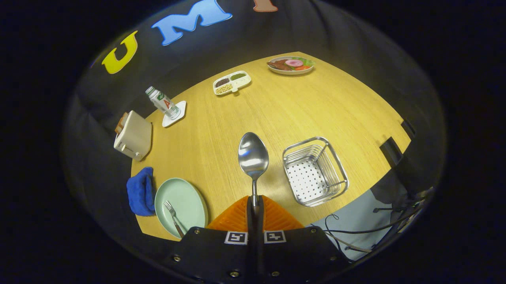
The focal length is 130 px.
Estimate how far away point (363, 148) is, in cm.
23.6
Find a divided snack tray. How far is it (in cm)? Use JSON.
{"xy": [232, 85], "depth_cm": 45.5}
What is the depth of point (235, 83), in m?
0.46
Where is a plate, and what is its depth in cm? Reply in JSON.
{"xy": [176, 191], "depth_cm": 28.6}
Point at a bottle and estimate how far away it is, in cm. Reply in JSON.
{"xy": [162, 101], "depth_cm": 38.2}
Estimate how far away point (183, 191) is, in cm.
28.2
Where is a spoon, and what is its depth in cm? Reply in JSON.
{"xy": [252, 153], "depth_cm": 15.9}
